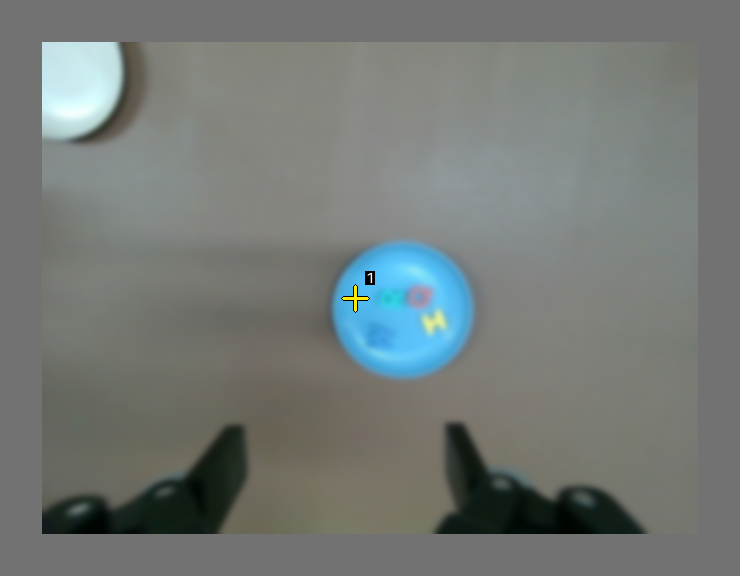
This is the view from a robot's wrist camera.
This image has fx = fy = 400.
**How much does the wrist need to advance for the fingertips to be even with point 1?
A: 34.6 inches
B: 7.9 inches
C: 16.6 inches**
C: 16.6 inches

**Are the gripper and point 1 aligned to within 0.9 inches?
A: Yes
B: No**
A: Yes

